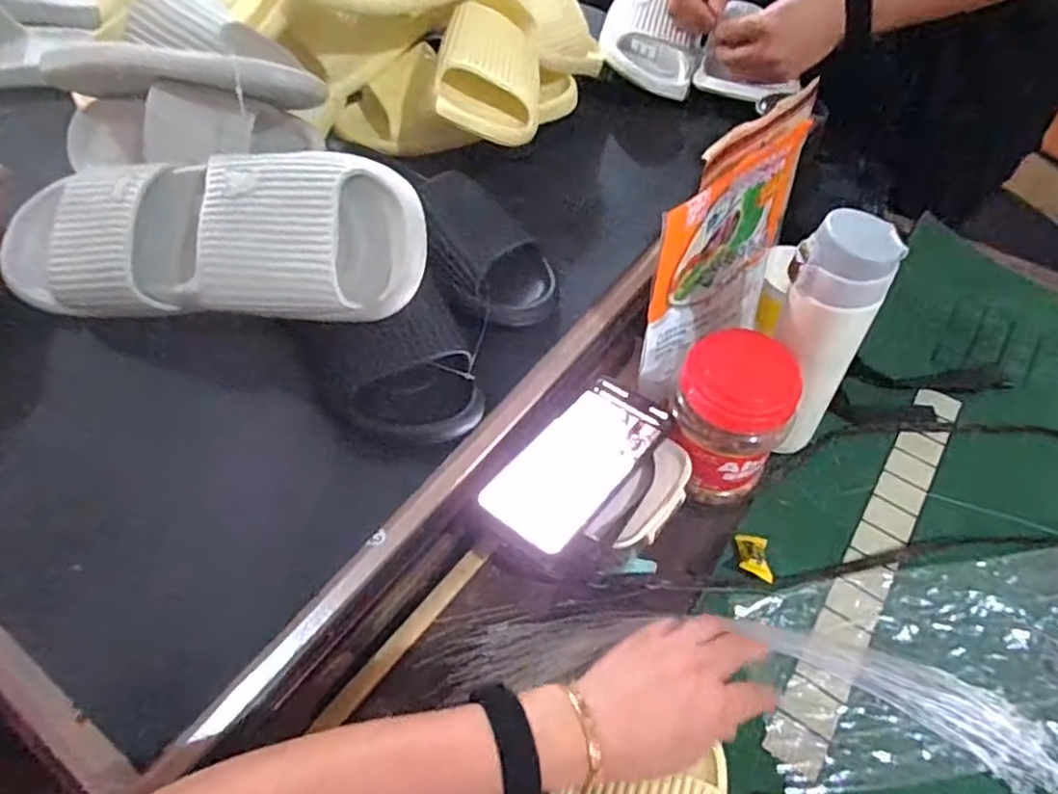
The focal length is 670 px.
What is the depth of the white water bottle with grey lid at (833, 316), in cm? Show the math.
Edge pixels: (890, 223), (775, 452)
Physical size parallel to the image plane ~ 20.3 cm
Size in pixels = sqrt((890 - 775)**2 + (452 - 223)**2) = 256 px
Depth = focal length * physical size / size in pixels = 670 * 20.3 / 256 = 53.1 cm
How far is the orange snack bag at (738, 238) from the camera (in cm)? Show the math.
Edge pixels: (815, 79), (645, 396)
Physical size parallel to the image plane ~ 30.5 cm
Size in pixels = sqrt((815 - 645)**2 + (396 - 79)**2) = 360 px
Depth = focal length * physical size / size in pixels = 670 * 30.5 / 360 = 56.8 cm
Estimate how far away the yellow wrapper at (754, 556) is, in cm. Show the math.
Edge pixels: (758, 535), (767, 584)
Physical size parallel to the image plane ~ 3.9 cm
Size in pixels = sqrt((767 - 758)**2 + (584 - 535)**2) = 50 px
Depth = focal length * physical size / size in pixels = 670 * 3.9 / 50 = 52.3 cm
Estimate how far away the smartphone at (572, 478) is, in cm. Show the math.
Edge pixels: (506, 535), (642, 399)
Physical size parallel to the image plane ~ 14.6 cm
Size in pixels = sqrt((642 - 506)**2 + (535 - 399)**2) = 192 px
Depth = focal length * physical size / size in pixels = 670 * 14.6 / 192 = 50.9 cm
